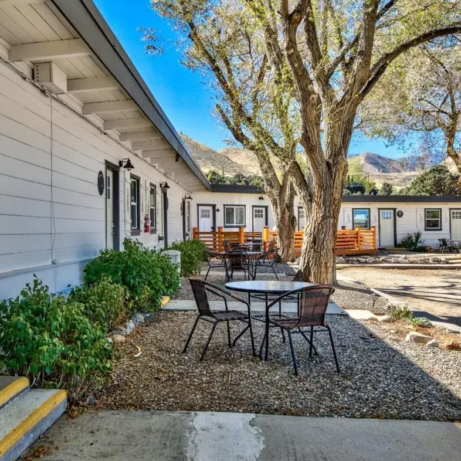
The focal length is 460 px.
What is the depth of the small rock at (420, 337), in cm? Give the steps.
Opposite edges: (405, 336), (432, 339)
Real span ≈ 29.9 cm
Span in pixels = √((432 − 405)² + (339 − 336)²) = 27 px
Depth = focal length × real span / span in pixels = 460 × 29.9 / 27 = 509.4 cm
